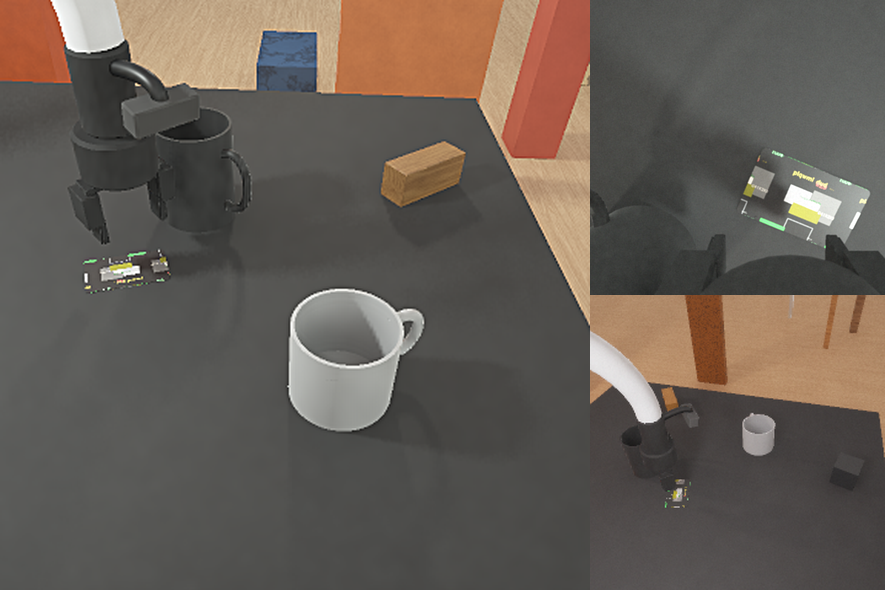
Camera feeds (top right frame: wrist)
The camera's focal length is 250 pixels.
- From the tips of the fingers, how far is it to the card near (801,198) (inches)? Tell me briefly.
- Roughly 1.9 inches.
